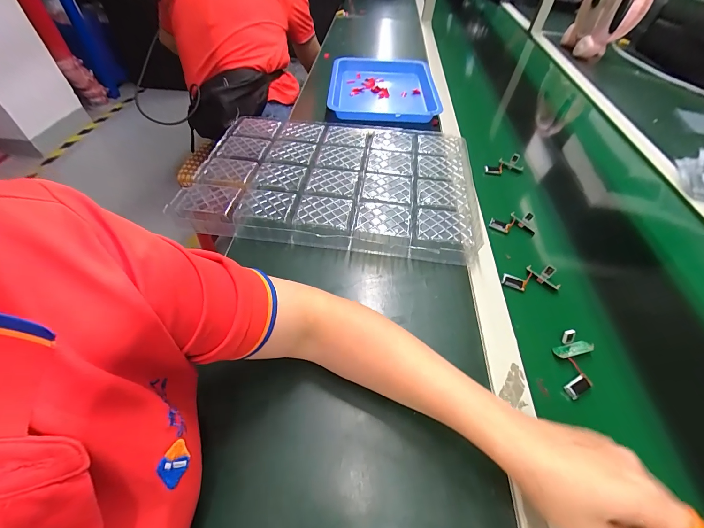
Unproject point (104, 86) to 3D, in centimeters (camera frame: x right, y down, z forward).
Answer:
(-141.0, -101.4, 174.2)

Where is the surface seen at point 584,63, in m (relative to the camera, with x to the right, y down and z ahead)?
(0.815, -0.704, 1.070)

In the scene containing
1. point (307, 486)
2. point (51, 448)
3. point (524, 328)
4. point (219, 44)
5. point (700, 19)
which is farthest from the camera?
point (700, 19)

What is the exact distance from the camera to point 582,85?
103.3 centimetres

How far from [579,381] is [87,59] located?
249.5cm

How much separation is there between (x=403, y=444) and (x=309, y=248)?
0.897 ft

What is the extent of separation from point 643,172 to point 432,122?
36.63 inches

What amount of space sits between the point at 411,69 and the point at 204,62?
55.2cm

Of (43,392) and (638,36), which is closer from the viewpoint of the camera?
(43,392)

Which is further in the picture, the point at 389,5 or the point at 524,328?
the point at 389,5

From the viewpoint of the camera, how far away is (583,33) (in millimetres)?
1020

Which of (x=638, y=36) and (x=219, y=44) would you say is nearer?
(x=219, y=44)

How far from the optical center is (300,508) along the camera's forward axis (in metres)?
0.266

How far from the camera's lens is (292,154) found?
0.523m

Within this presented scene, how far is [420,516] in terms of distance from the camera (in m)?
0.265

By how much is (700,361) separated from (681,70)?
1.185 meters

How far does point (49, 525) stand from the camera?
13.4 cm

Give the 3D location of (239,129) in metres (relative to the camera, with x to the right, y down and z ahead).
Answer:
(-0.207, -0.248, 0.562)

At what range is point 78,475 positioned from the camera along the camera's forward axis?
14.0 cm

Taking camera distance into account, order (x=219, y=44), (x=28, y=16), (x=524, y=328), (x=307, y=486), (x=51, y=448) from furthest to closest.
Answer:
(x=28, y=16) → (x=219, y=44) → (x=524, y=328) → (x=307, y=486) → (x=51, y=448)

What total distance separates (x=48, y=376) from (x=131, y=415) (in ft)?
0.167

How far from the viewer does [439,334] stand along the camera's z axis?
372mm

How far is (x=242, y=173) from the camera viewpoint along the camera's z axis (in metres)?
0.486
